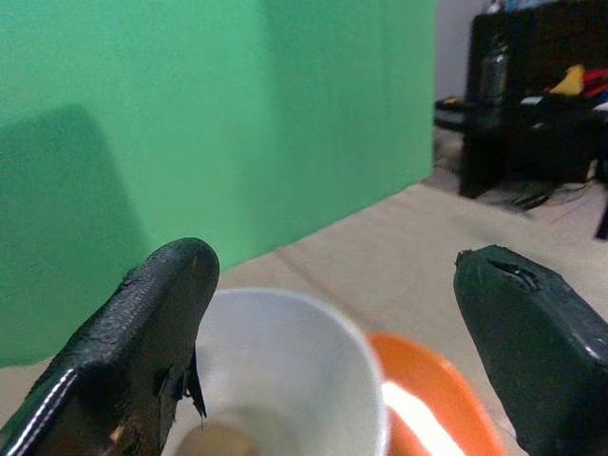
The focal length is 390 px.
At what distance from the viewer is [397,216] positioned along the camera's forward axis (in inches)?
18.30

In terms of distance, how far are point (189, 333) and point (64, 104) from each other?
0.864 feet

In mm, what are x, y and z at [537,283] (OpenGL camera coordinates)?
(44, -11, -74)

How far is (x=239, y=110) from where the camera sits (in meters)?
0.350

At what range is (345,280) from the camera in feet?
1.216

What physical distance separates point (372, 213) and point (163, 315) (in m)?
0.421

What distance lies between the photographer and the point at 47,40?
0.834ft

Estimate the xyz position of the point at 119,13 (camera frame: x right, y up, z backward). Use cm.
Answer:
(-13.3, 15.1, -27.2)

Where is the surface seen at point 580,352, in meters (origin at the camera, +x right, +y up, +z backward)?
(0.044, -0.020, -0.061)

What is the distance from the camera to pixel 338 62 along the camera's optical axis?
1.284ft

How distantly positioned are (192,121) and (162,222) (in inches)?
3.63

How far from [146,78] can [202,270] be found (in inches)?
10.38

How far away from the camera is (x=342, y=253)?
41.1 centimetres

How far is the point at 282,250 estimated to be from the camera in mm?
428

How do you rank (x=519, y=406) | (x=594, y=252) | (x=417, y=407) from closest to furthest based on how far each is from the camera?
1. (x=519, y=406)
2. (x=417, y=407)
3. (x=594, y=252)

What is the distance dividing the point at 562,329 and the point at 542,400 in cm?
1.4

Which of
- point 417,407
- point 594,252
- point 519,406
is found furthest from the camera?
point 594,252

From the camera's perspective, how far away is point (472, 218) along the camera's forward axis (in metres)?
0.436

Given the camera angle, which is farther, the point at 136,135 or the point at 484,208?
the point at 484,208

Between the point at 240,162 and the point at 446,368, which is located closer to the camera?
the point at 446,368

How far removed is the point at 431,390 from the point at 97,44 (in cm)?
32.0

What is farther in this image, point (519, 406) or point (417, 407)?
point (417, 407)

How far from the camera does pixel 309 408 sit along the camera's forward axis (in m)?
0.217
